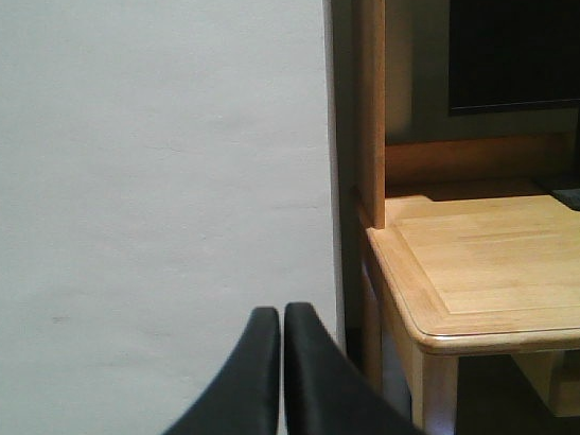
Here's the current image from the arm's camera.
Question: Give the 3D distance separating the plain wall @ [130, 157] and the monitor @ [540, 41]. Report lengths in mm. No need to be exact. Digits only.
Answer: 611

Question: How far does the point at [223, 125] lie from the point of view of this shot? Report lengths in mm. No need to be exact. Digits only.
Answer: 768

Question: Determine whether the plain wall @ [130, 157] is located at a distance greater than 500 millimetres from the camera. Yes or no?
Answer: Yes.

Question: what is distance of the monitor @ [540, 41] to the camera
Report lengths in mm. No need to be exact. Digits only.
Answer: 754

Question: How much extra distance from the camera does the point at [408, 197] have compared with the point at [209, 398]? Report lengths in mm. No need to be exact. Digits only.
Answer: 766

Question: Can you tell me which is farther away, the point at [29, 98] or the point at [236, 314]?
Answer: point at [236, 314]

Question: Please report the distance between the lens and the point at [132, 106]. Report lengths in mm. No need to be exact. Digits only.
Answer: 750

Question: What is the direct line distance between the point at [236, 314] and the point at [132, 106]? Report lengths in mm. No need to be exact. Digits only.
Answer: 369

